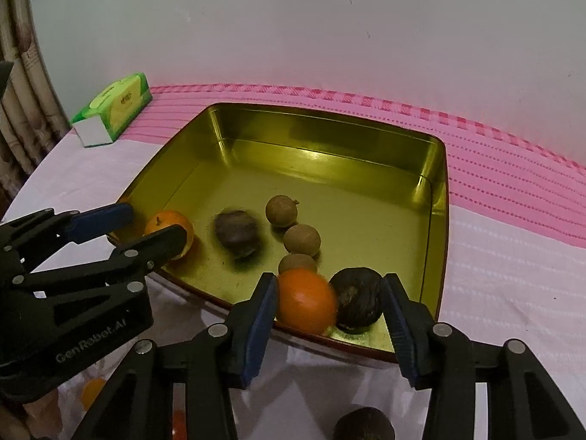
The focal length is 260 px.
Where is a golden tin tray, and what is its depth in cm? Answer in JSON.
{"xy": [369, 183], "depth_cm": 23.4}
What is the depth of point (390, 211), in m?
0.214
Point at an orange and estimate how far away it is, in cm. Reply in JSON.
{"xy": [308, 302], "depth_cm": 12.6}
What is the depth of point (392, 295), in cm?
9.8
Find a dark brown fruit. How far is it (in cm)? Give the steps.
Position in the image: (236, 229)
Edge pixels: (233, 210), (241, 257)
Span in pixels = √((241 - 233)² + (257 - 210)²) = 48 px
True span ≈ 3.3 cm
Depth = focal length × true span / span in pixels = 260 × 3.3 / 48 = 17.9 cm
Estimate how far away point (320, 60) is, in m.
0.310
